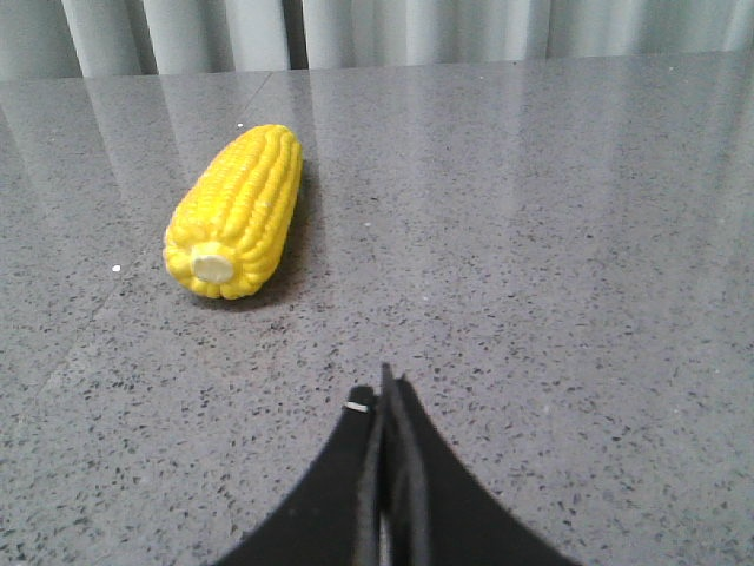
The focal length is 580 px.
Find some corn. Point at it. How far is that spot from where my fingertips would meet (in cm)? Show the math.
Where the fingertips would meet: pixel (388, 428), depth ~ 11.7 cm
Corn: pixel (226, 232), depth ~ 24.0 cm
Forward = object depth - fingertip depth = 24.0 - 11.7 = 12.3 cm
Right of the fingertips ~ -6.4 cm
Down from the fingertips ~ -4.7 cm
Total distance = sqrt(forward**2 + right**2 + down**2) = sqrt(12.3**2 + (-6.4)**2 + (-4.7)**2) = 14.6 cm
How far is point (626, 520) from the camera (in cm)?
16.4
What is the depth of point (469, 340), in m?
0.235
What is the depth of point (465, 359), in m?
0.225
